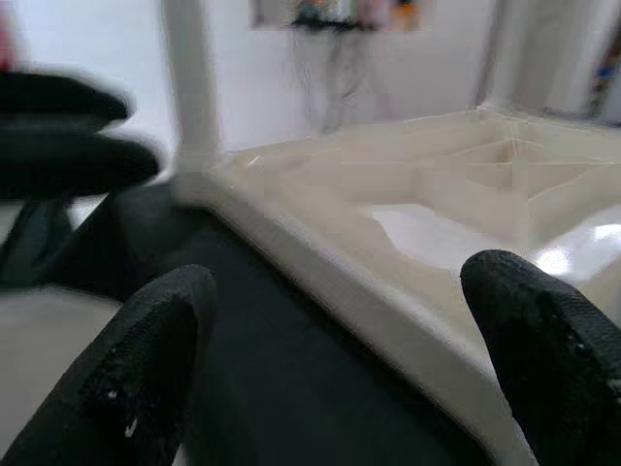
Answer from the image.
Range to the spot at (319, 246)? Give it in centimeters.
Around 25.5 cm

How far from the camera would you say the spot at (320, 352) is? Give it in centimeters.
Around 22.4 cm

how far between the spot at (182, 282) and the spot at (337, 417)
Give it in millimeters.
Around 137 mm

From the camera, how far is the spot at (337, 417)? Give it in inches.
Around 7.5 in

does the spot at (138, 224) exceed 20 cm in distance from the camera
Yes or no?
Yes

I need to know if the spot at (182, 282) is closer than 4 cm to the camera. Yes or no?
No

